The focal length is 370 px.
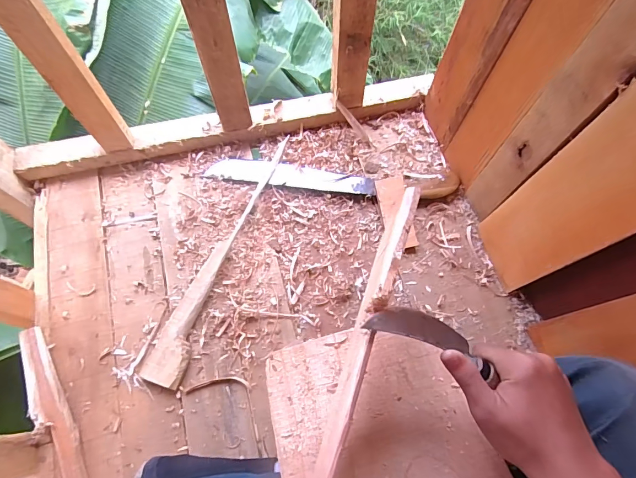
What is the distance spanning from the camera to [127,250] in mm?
600

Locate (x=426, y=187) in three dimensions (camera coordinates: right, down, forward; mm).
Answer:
(183, -86, 626)

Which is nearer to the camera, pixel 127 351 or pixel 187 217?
pixel 127 351

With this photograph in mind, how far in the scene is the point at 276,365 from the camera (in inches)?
16.28

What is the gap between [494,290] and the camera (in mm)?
588

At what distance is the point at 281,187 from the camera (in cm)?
64.1

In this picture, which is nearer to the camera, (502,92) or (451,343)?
(451,343)

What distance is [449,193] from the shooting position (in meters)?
0.629

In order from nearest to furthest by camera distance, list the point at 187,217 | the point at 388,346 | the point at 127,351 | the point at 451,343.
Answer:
1. the point at 451,343
2. the point at 388,346
3. the point at 127,351
4. the point at 187,217

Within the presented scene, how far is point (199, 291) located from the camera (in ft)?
1.835

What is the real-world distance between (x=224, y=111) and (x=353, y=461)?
1.715ft

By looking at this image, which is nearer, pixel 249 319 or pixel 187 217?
pixel 249 319

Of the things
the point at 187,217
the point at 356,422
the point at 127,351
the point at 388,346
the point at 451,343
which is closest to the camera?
the point at 451,343

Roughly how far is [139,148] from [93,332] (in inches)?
11.88

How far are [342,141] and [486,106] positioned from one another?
0.249 m

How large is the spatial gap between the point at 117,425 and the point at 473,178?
64.4 centimetres

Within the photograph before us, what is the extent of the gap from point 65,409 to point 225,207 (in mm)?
361

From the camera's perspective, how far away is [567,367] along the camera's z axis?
373mm

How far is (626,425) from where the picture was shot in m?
0.322

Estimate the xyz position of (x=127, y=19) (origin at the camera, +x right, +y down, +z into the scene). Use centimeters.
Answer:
(-60.1, -69.1, 116.9)

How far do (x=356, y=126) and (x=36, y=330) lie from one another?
1.935ft

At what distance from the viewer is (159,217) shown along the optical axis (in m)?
0.622

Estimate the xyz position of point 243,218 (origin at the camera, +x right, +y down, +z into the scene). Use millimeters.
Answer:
(-124, -34, 616)
